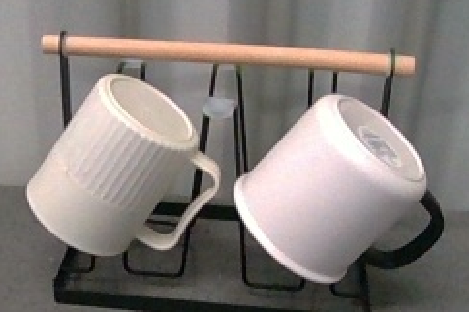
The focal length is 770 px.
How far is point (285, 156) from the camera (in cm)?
47.9
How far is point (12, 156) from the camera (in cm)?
69.8
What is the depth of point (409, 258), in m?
0.512
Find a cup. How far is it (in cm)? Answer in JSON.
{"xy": [125, 150], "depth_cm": 47.2}
